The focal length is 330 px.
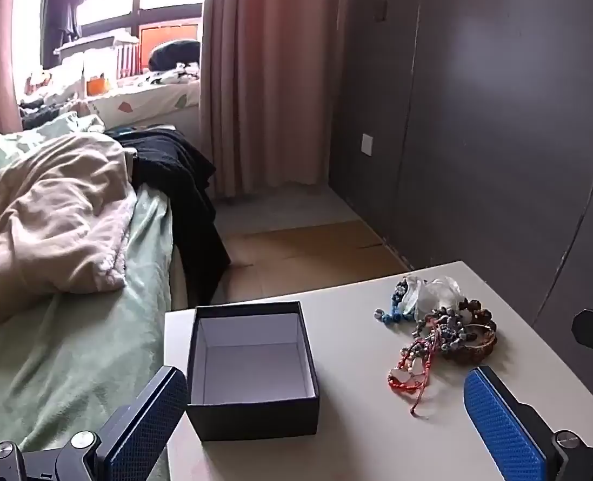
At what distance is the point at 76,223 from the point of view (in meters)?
0.490

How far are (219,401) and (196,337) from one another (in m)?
0.063

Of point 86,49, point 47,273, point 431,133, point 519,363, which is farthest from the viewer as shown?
point 86,49

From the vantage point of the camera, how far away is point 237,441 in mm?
244

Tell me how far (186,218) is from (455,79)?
89.1 cm

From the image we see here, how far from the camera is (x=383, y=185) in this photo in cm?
134.6

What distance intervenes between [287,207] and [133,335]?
4.502 ft

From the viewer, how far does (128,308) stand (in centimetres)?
39.4

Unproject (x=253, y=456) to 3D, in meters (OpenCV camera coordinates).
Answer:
(-0.039, 0.177, 0.231)

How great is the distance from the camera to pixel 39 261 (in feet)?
1.158

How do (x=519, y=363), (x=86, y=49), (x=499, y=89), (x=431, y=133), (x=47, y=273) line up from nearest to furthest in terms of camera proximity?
(x=519, y=363) → (x=47, y=273) → (x=499, y=89) → (x=431, y=133) → (x=86, y=49)

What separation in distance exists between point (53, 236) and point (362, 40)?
1421mm

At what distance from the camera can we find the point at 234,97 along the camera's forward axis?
1472 millimetres

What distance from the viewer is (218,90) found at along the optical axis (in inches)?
55.69

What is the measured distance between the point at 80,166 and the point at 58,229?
24.9 cm

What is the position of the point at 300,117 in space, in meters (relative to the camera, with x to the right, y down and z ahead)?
(0.014, -0.623, 1.610)

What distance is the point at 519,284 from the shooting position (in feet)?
2.345

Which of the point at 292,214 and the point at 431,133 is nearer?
the point at 431,133

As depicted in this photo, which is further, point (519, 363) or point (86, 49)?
point (86, 49)

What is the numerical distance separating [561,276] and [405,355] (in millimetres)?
558

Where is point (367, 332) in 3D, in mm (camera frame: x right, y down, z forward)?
(81, 105, 363)

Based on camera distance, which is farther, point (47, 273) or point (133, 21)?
point (133, 21)

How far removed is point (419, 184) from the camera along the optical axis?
110.5 centimetres
